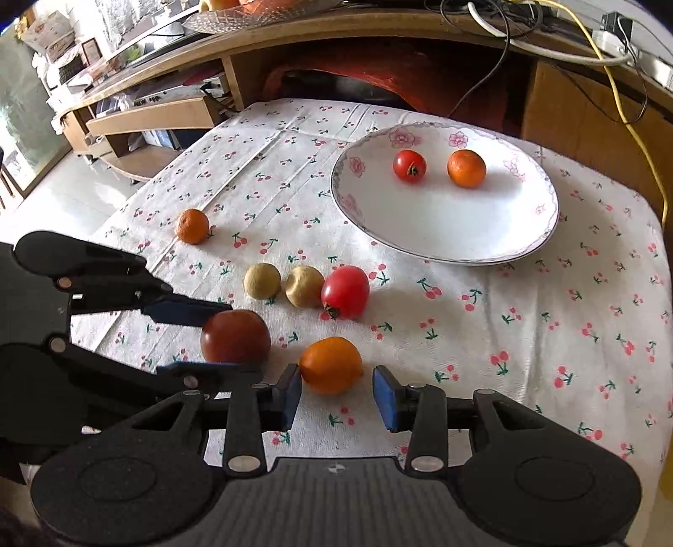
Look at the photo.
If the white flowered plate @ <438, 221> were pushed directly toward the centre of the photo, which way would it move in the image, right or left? left
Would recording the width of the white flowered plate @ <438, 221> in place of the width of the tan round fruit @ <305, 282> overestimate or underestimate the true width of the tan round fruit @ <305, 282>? overestimate
